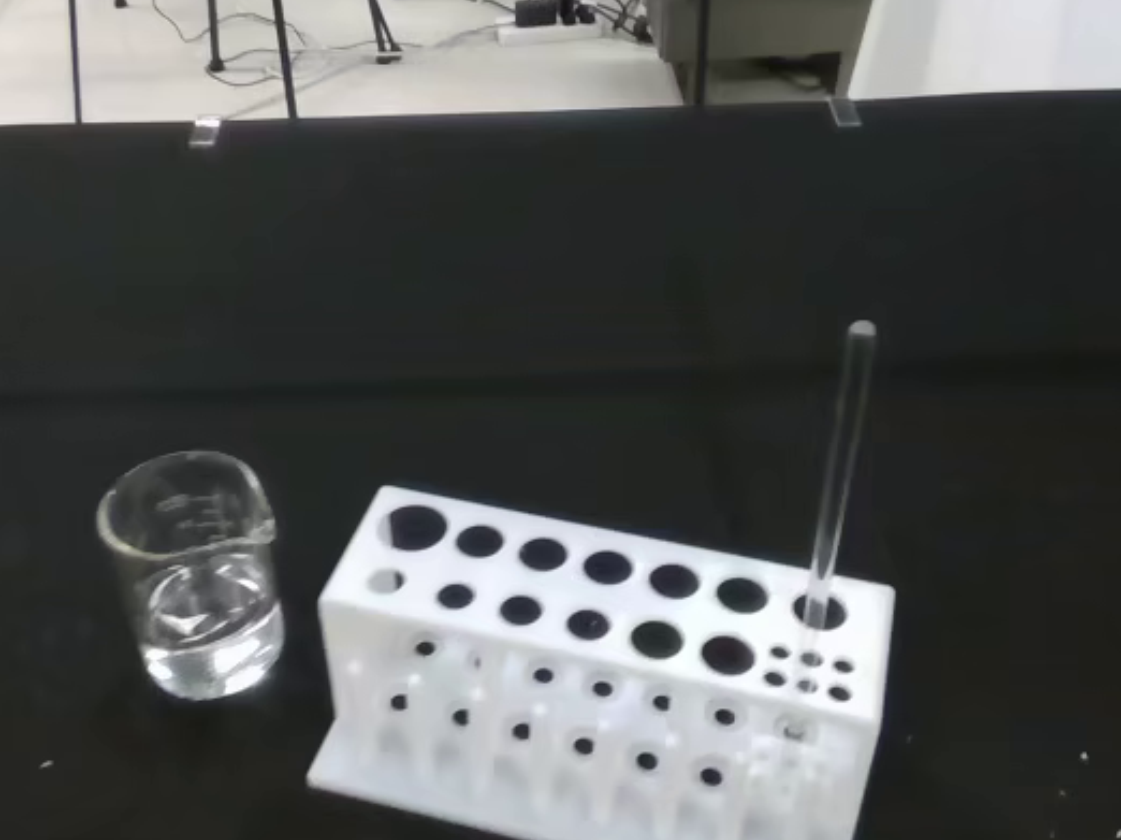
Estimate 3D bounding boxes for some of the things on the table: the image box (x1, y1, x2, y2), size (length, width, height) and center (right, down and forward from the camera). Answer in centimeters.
glass beaker: [97, 451, 283, 700]; [7.1, 6.8, 9.2]; [-16.6, 7.4, 60.2] cm

